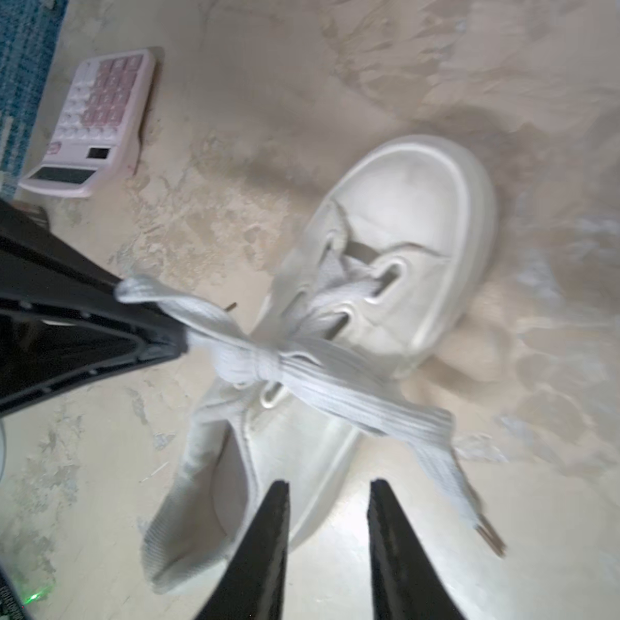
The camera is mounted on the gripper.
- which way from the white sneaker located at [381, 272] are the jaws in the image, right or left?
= left
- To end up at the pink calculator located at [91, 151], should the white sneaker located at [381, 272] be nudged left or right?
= left
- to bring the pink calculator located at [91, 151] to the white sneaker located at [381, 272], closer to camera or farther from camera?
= closer
